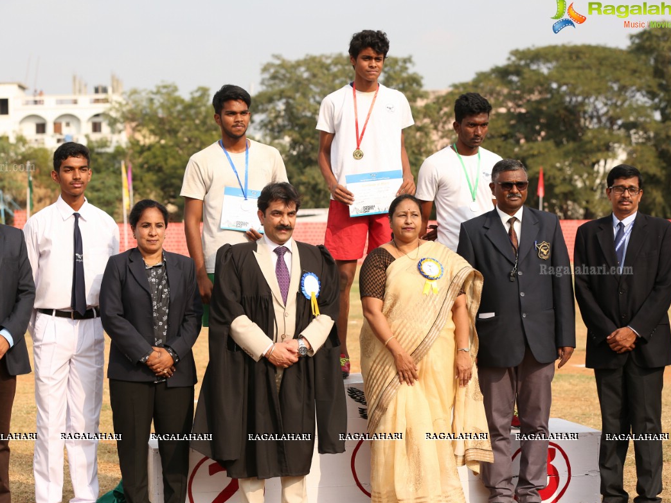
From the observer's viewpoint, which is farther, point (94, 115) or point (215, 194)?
point (94, 115)

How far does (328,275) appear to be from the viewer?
495 cm

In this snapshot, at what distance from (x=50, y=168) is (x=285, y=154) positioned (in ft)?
43.0

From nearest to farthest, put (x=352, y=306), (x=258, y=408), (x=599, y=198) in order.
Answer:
(x=258, y=408), (x=352, y=306), (x=599, y=198)

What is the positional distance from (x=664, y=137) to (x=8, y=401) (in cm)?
3943

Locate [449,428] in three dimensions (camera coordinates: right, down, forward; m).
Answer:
(0.67, 1.04, 4.98)

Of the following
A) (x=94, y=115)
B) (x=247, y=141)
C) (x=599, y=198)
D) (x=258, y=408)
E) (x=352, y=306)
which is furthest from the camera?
(x=94, y=115)

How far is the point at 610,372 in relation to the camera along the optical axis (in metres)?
5.30

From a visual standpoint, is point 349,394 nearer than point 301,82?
Yes

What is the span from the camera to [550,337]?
516 cm

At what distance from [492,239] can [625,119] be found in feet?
123

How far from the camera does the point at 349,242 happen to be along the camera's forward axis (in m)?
5.73

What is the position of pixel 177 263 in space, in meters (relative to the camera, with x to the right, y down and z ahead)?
(-0.94, 0.07, 5.02)

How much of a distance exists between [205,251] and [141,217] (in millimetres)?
558

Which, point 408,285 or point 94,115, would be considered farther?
point 94,115

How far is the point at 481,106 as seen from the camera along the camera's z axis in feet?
18.5

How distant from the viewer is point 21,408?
954cm

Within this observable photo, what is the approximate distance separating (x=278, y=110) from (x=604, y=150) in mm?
15816

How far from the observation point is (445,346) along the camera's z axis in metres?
5.00

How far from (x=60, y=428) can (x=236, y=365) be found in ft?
4.12

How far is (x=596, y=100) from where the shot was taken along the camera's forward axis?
40802mm

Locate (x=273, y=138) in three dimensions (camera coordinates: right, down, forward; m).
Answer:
(-3.12, -5.69, 42.29)

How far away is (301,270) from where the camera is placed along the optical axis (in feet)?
16.0
